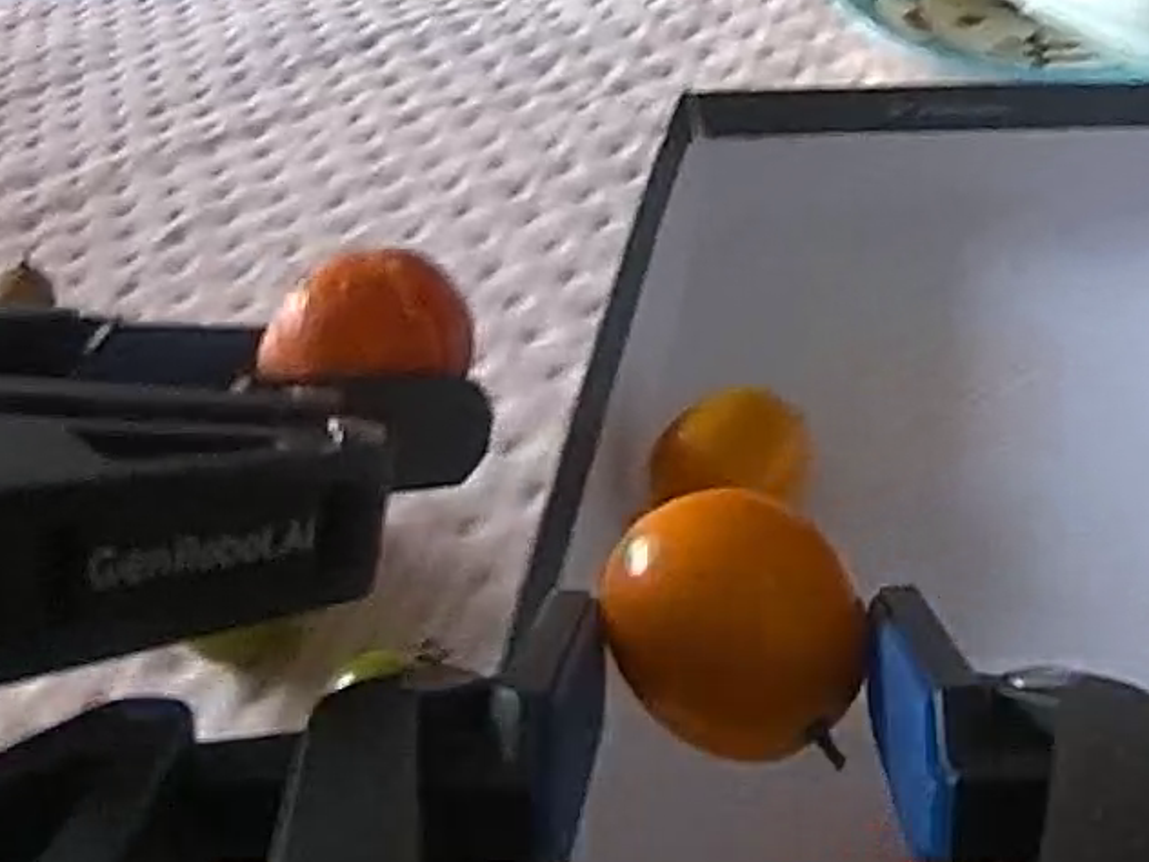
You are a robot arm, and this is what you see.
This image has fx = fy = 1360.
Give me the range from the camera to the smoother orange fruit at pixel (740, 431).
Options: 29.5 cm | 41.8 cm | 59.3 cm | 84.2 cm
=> 29.5 cm
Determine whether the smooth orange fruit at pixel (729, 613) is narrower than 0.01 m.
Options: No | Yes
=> No
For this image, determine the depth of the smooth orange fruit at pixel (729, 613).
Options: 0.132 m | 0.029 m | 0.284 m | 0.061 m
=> 0.132 m
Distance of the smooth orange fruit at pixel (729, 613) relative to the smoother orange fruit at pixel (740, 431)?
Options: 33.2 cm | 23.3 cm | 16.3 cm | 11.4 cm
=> 16.3 cm
